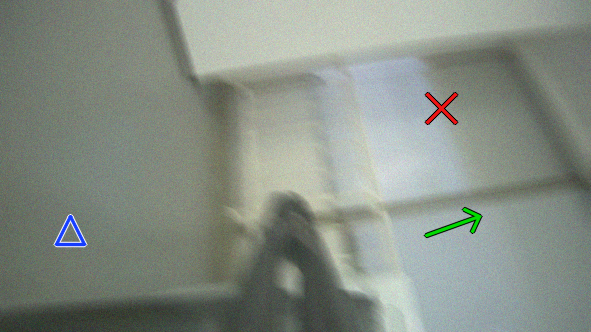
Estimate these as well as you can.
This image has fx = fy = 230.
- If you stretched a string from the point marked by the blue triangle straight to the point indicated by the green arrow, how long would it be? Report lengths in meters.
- 1.863 m
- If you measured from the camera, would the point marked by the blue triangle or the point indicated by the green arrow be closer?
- the point marked by the blue triangle
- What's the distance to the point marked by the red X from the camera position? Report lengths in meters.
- 1.502 m
